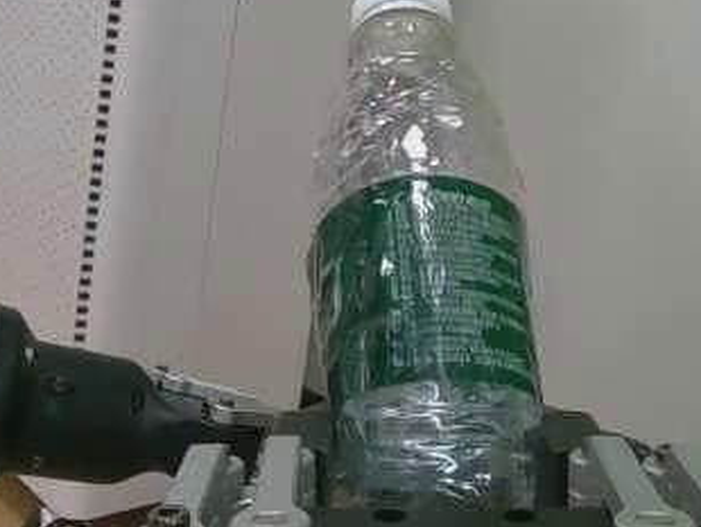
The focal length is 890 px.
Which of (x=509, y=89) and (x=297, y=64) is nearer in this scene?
(x=297, y=64)

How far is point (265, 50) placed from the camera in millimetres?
895

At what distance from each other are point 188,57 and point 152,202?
5.57 inches

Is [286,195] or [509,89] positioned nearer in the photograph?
[286,195]

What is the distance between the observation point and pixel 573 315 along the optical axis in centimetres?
100.3

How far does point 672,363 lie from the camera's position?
2.999 feet

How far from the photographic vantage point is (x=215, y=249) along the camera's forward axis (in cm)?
91.5

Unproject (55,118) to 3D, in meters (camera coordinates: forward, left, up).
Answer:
(0.874, 0.289, 0.142)

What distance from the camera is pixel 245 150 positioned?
0.91m

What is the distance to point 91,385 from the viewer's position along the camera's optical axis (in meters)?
0.34

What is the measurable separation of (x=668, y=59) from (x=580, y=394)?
1.254 feet

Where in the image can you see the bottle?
(423, 277)

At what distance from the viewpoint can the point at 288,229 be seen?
977 millimetres

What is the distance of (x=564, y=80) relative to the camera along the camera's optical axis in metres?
1.00

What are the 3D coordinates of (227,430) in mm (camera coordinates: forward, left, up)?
(380, 52, -71)

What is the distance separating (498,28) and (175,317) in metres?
0.52

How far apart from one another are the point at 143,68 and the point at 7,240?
10.87 inches

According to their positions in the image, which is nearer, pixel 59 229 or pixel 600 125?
pixel 59 229
